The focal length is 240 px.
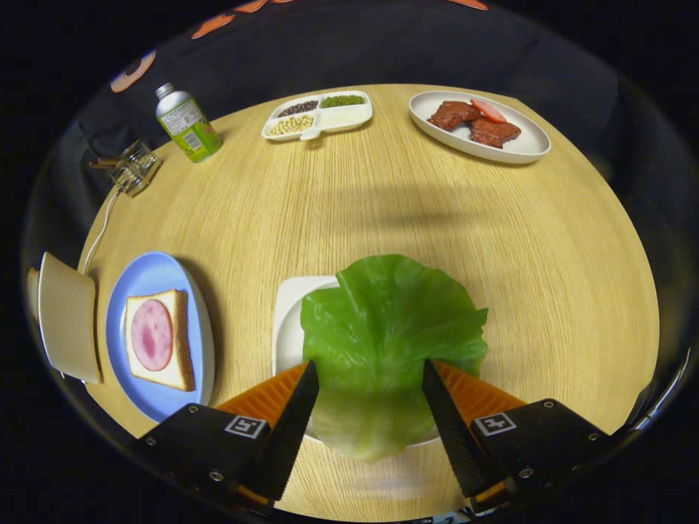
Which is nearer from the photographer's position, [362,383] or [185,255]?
[362,383]

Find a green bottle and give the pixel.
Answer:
(188, 125)

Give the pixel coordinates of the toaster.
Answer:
[69,320]

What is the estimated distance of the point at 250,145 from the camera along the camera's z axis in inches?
11.74

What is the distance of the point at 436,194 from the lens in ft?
0.676

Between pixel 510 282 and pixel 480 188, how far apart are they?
113 mm

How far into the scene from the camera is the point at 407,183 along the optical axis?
21.6 centimetres

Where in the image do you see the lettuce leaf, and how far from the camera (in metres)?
(386, 327), 0.138 metres

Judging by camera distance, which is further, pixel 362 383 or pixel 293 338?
pixel 293 338

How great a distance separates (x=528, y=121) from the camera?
0.222 metres

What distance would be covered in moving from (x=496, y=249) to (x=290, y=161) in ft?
0.816

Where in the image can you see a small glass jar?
[135,167]

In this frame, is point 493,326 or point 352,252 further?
point 352,252

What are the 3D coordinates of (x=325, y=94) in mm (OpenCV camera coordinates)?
(-52, -338, 319)

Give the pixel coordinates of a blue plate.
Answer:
[149, 280]

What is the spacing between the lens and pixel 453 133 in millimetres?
238

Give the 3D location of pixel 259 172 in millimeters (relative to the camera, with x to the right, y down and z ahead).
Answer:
(-112, -125, 260)

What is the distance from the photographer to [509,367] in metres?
0.131

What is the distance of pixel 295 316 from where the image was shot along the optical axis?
0.168m

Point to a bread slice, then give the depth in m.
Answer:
(178, 342), 0.158 m

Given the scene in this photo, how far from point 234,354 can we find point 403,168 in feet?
0.842

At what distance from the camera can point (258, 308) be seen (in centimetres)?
18.6

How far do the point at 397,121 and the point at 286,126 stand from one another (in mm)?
155
